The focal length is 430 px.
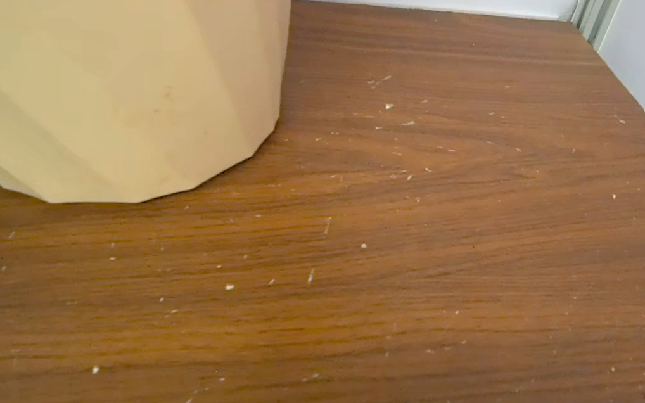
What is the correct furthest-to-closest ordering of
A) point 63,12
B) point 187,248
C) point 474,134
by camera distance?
point 474,134
point 187,248
point 63,12

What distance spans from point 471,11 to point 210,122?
327mm

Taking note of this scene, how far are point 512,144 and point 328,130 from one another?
0.417 ft

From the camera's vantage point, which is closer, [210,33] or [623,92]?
[210,33]

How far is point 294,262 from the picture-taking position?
21.8cm

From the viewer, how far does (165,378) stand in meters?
0.185

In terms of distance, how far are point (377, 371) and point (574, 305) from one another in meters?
0.103

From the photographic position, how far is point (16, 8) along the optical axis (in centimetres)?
15.7

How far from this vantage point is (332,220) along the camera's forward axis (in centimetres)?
23.5

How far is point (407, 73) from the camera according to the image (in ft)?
1.110

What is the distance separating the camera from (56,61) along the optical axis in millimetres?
172

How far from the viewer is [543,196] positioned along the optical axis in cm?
24.1

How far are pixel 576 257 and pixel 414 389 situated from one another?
0.115 metres

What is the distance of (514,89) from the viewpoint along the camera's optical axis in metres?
0.326

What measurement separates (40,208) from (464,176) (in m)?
0.224

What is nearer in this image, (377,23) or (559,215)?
(559,215)

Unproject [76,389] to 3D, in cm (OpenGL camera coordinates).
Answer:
(-8.7, -6.5, -18.7)

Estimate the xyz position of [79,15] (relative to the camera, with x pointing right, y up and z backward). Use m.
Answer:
(-0.077, 0.058, -0.164)

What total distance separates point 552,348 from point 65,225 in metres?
0.237

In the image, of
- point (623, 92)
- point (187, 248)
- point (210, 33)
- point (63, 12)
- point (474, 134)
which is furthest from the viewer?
point (623, 92)

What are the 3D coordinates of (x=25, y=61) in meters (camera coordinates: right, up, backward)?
(-0.095, 0.044, -0.171)

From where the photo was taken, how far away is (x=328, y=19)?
403mm

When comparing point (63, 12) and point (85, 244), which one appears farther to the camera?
point (85, 244)
